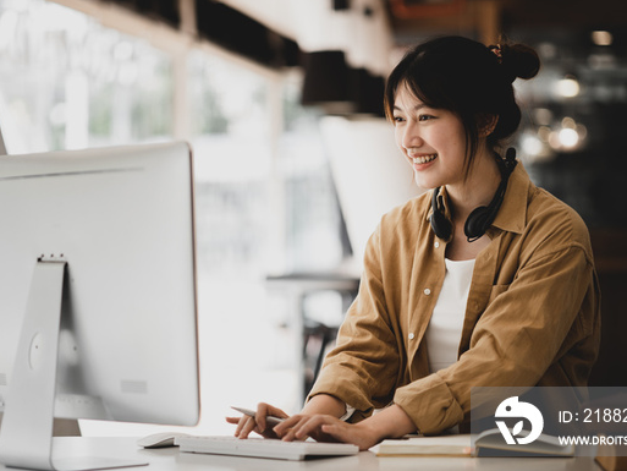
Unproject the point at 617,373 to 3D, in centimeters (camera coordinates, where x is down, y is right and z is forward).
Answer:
(50, 109, 330)

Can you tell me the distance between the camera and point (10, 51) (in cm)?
466

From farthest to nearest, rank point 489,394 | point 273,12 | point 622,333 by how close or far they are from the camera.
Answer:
point 273,12 > point 622,333 > point 489,394

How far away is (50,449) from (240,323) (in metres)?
6.86

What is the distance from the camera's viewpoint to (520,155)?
28.4 ft

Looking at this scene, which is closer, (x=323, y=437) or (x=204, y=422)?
(x=323, y=437)

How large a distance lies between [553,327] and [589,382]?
5.68ft

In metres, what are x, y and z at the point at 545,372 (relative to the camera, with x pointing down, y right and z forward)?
(0.28, 0.47, 1.84)

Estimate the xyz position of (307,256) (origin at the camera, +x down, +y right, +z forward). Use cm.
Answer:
(21, -6, 926)

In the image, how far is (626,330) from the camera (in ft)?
15.0

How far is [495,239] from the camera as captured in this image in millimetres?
1884

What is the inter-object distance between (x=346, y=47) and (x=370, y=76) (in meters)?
1.53

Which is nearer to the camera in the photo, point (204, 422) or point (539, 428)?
point (539, 428)

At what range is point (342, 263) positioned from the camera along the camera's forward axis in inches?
352

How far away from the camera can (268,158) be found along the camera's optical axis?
9019 millimetres

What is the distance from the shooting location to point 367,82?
6.09 metres

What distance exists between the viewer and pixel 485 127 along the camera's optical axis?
194cm

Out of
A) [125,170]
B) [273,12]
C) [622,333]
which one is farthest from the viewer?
[273,12]

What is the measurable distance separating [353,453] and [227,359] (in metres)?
6.53

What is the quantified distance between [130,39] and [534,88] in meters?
4.20

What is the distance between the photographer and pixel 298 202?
365 inches

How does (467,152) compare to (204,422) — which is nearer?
(467,152)

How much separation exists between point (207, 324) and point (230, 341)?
0.36 metres
